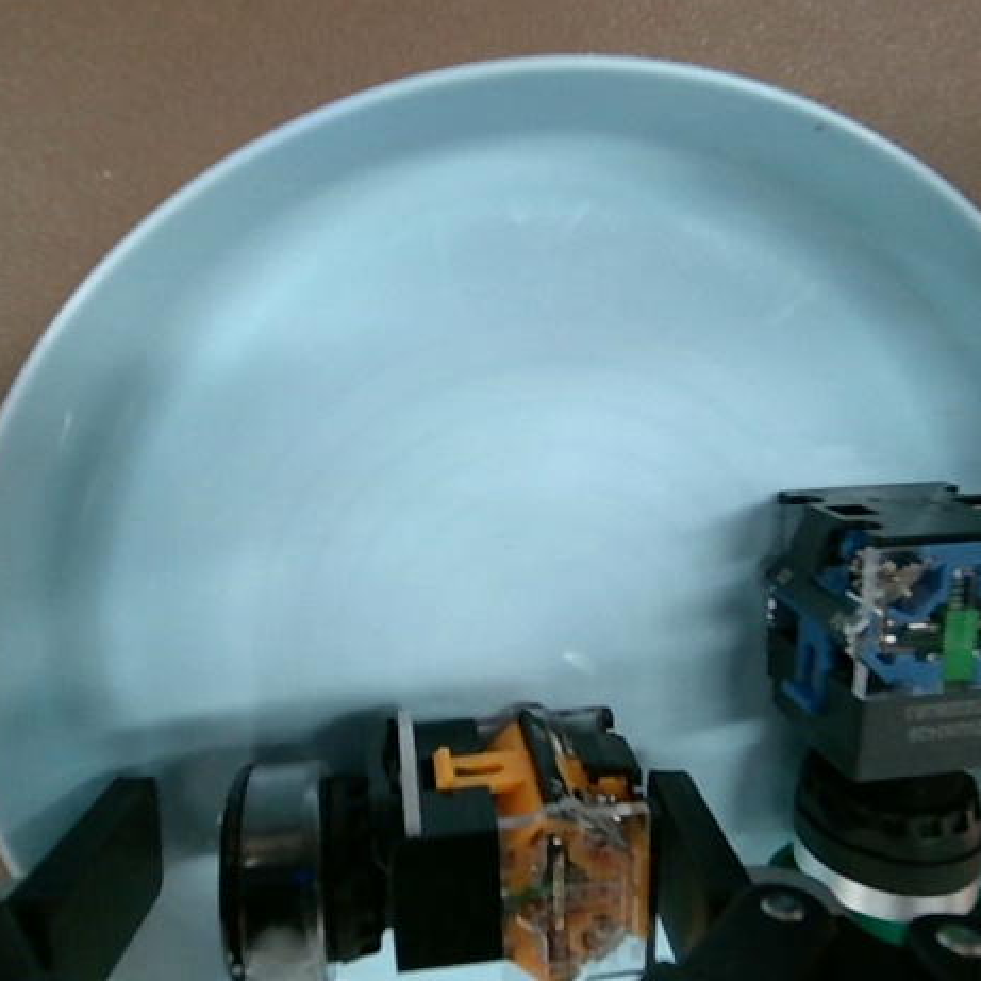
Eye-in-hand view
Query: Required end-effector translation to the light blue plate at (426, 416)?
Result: Estimate: 0.5 cm right, 7.5 cm up and 2.1 cm back.
